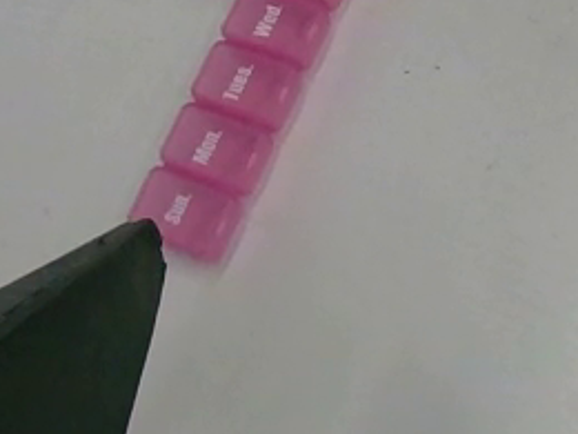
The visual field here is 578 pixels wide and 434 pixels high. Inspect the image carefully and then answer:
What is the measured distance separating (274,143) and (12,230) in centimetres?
12.3

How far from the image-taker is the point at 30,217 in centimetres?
39.4

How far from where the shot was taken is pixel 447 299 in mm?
317

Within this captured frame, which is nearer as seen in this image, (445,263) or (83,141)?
(445,263)

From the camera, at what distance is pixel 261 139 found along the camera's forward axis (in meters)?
0.344

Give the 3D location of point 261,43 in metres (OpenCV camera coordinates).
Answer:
(-0.011, -0.069, 0.350)

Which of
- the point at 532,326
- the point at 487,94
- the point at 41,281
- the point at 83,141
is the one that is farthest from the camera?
the point at 83,141

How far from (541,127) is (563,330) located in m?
0.076

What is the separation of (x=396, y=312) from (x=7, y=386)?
0.231 meters

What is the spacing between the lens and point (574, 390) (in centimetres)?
29.3

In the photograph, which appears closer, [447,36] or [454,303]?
[454,303]

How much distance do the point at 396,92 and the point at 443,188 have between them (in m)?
0.045

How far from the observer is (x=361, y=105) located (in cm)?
35.0

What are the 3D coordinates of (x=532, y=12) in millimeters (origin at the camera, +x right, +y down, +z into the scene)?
(96, -81, 333)

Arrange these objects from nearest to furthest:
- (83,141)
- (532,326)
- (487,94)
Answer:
(532,326)
(487,94)
(83,141)

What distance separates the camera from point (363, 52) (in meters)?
0.357

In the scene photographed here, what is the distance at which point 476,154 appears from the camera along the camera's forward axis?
327 mm

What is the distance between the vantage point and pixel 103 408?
131 millimetres

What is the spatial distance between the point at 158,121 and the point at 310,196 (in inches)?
3.14

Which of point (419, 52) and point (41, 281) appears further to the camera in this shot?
point (419, 52)

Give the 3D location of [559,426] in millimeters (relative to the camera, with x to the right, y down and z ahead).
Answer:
(91, 71, 292)

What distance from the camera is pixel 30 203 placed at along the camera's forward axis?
396 millimetres

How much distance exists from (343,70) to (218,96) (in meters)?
0.052
